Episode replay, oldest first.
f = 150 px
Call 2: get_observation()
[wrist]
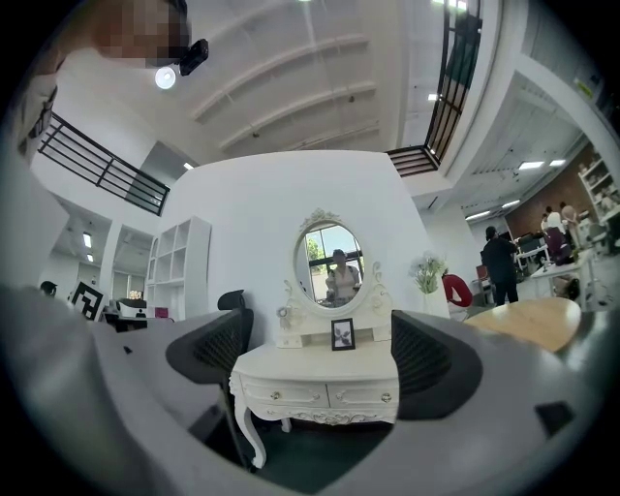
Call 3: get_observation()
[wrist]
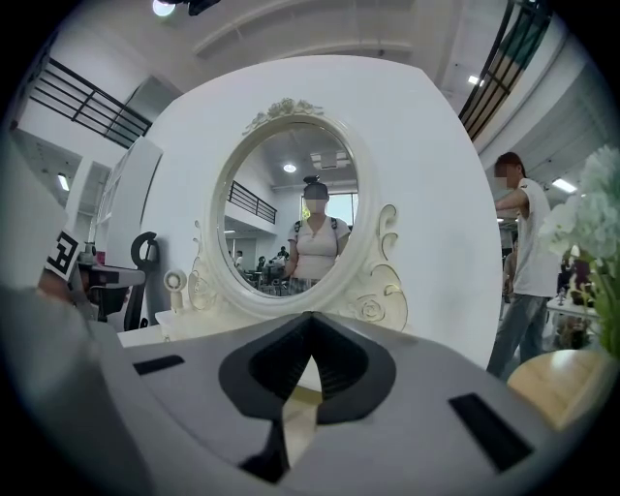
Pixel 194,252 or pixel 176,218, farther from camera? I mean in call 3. Pixel 176,218.
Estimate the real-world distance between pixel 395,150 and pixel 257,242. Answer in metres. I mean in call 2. About 3.75 metres.
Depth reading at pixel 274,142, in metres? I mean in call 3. About 0.46 metres.
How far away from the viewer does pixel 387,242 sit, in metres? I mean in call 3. About 0.29 metres.
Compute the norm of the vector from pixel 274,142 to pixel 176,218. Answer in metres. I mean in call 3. About 0.53 metres.
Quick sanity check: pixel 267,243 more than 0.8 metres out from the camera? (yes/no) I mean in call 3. No.
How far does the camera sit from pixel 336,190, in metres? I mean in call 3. About 0.38 metres.
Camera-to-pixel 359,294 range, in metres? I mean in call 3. About 0.29 metres.
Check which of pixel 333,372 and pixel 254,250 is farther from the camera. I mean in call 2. Pixel 254,250.
